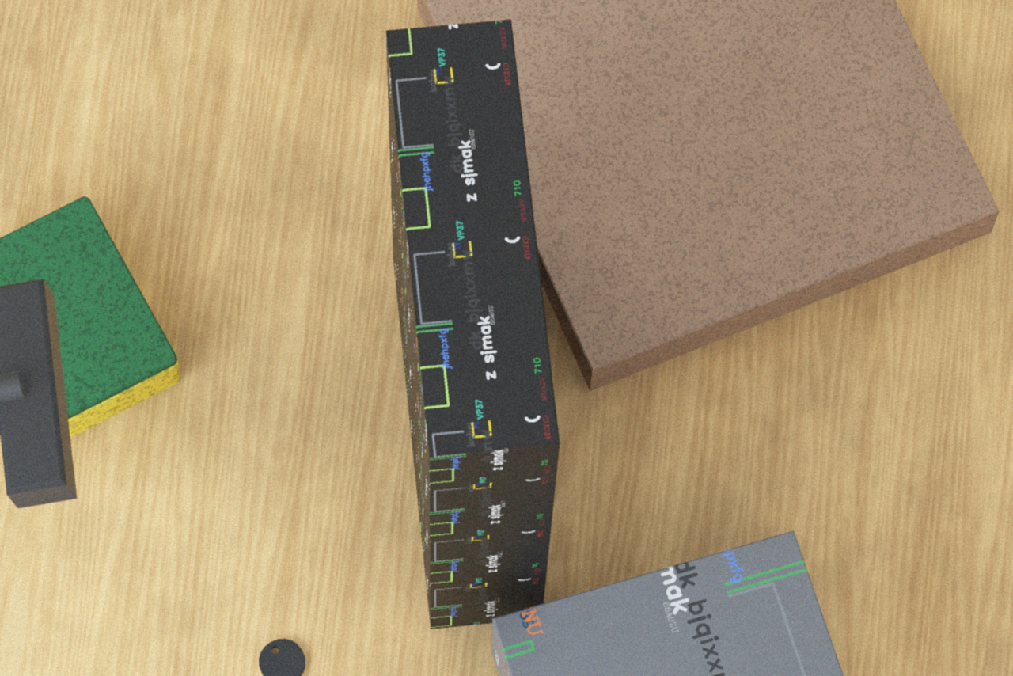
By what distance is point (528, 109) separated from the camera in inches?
76.57

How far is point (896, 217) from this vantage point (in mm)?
1929

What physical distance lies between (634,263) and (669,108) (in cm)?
8.8

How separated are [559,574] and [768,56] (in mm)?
293

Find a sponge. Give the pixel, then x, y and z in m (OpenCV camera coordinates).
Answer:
[92, 313], at (-0.210, -0.013, 1.902)

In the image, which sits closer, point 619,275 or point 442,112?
point 442,112

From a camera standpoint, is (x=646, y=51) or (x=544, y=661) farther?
(x=646, y=51)

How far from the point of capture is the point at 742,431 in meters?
1.92

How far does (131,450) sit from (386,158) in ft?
0.67

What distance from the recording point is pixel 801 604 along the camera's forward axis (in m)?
1.83

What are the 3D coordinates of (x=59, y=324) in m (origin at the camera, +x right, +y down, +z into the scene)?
(-0.226, -0.007, 1.900)

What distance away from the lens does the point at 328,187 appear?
6.444ft

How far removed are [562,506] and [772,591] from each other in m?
0.13

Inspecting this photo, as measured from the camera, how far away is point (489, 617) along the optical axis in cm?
187.6

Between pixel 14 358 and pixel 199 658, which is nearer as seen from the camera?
pixel 14 358

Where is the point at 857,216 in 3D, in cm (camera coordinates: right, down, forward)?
(18.0, -6.2, 192.9)

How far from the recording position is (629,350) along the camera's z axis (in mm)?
1903

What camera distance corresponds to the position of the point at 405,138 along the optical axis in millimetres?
1658
